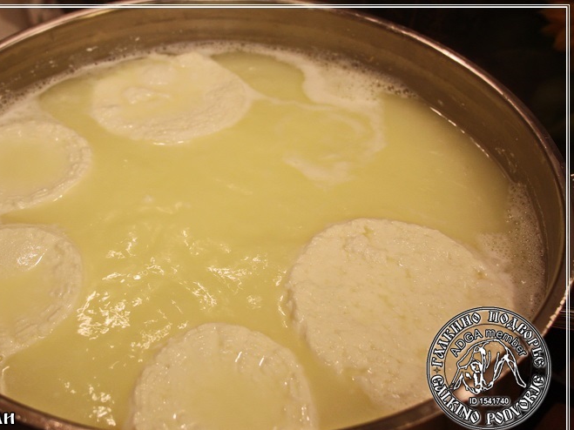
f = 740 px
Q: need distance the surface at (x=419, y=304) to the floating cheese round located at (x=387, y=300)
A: 17 mm
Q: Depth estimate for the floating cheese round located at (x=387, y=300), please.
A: 382 mm
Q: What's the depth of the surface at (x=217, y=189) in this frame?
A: 445 mm
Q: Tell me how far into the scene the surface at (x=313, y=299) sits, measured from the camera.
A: 383 mm
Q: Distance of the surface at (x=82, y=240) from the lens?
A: 415 mm
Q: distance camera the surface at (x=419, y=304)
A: 381 mm
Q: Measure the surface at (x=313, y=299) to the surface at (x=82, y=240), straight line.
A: 133 mm
